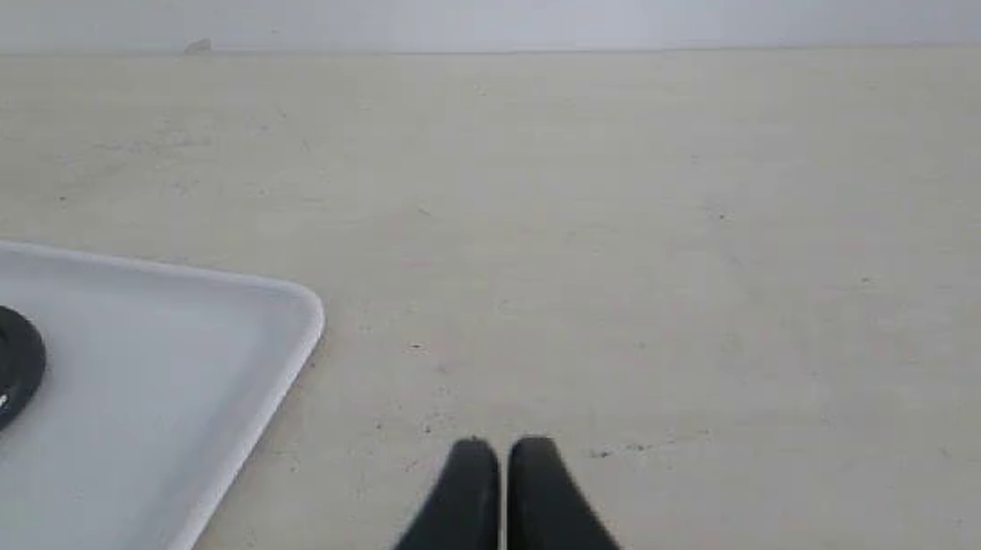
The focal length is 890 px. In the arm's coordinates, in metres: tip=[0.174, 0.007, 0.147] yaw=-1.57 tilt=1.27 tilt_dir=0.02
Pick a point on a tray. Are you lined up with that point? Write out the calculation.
Tray: pixel (158, 464)
Where the gripper would land, going straight down: below the image
Gap right in the image ≈ -0.139 m
Gap up in the image ≈ 0.149 m
Image right, in the arm's axes = (cos(yaw), sin(yaw)) = (cos(-1.57), sin(-1.57)) = (0.001, -1.000)
Image up, in the arm's axes = (-sin(yaw), cos(yaw)) = (1.000, 0.001)
Move = gap right * image right + gap up * image up = -0.139 * (0.001, -1.000) + 0.149 * (1.000, 0.001) = (0.149, 0.139) m
New position = tip + move = (0.174, 0.007) + (0.149, 0.139) = (0.323, 0.146) m
Length of the move = sqrt(0.149^2 + 0.139^2) = 0.204 m
Lined up (within 0.02 m)? 0.204 >= 0.02, so no
